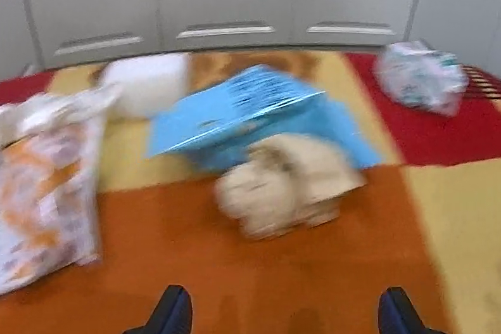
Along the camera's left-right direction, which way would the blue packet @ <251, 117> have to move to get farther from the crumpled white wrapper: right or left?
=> left
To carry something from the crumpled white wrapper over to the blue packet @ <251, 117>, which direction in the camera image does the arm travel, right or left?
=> left
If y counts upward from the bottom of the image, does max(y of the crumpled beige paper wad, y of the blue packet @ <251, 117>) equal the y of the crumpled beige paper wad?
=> no
